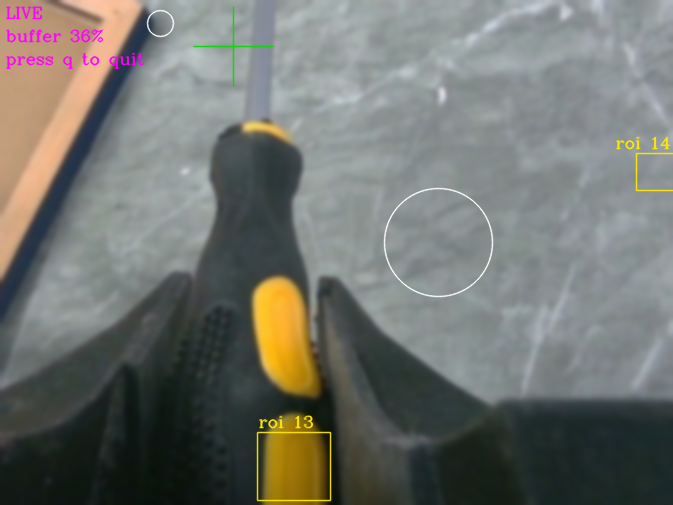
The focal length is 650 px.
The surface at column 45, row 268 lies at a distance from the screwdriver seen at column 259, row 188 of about 0.219 meters.
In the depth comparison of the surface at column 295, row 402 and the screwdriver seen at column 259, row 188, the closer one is the surface at column 295, row 402.
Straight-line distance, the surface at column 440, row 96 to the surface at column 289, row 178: 0.197 meters.
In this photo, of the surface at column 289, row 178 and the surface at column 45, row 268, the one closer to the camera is the surface at column 289, row 178.
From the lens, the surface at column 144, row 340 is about 0.102 meters away.
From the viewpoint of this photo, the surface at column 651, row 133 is 0.312 meters away.
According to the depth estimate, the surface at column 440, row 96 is 0.316 meters from the camera.
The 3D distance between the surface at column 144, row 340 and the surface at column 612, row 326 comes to 0.251 meters.
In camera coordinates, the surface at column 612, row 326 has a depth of 0.302 meters.
